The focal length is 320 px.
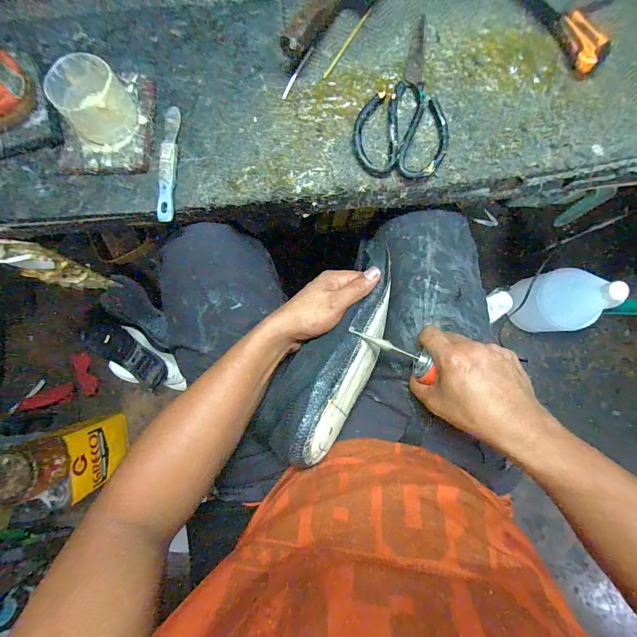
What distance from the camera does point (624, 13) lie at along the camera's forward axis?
375mm

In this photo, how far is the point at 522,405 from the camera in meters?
0.291

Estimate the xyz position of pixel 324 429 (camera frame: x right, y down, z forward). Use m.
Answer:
(0.007, 0.114, 0.327)

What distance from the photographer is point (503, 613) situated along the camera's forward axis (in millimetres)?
196

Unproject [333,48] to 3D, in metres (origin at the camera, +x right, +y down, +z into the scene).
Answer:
(0.017, -0.313, 0.368)

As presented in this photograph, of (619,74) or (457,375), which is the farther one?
(619,74)

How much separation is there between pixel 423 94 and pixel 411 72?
28 millimetres

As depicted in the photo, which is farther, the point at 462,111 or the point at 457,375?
the point at 462,111

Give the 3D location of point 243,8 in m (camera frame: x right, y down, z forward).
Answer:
(-0.090, -0.374, 0.383)

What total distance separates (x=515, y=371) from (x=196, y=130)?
0.433m

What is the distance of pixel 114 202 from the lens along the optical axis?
1.202ft

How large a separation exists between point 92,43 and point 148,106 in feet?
0.351

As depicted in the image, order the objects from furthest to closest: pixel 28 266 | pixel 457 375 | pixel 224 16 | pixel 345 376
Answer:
pixel 28 266 > pixel 224 16 > pixel 345 376 > pixel 457 375

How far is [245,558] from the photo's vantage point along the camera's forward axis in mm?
251

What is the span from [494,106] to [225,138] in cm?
30.8

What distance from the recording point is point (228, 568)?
24.1cm

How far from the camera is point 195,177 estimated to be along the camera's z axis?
1.193ft

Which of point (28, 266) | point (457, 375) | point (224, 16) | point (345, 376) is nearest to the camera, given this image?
point (457, 375)

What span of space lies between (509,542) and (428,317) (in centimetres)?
23.3

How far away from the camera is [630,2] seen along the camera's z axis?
1.240 ft

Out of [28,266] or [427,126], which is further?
[28,266]

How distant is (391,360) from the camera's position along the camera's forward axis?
407mm

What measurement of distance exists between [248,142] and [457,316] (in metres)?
0.322
